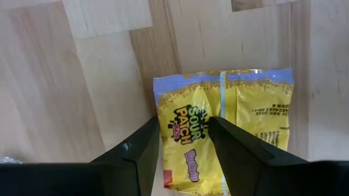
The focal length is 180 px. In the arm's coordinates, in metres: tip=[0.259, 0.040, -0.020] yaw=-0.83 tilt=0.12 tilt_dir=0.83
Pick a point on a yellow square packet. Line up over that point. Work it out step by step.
Yellow square packet: pixel (240, 109)
Where the gripper would land: (190, 127)
Gap right in the image ≈ 0.028 m
Gap up in the image ≈ 0.013 m
Image right, in the arm's axes = (cos(yaw), sin(yaw)) = (cos(-0.83), sin(-0.83)) = (0.675, -0.738)
Image up, in the arm's axes = (-sin(yaw), cos(yaw)) = (0.738, 0.675)
Move = gap right × image right + gap up × image up = 0.028 × (0.675, -0.738) + 0.013 × (0.738, 0.675) = (0.028, -0.012) m
Target = tip + move = (0.259, 0.040) + (0.028, -0.012) = (0.287, 0.028) m
Length of the move = √(0.028² + (-0.012)²) = 0.030 m
Lined up already (within 0.02 m)? 0.030 ≥ 0.02, so no
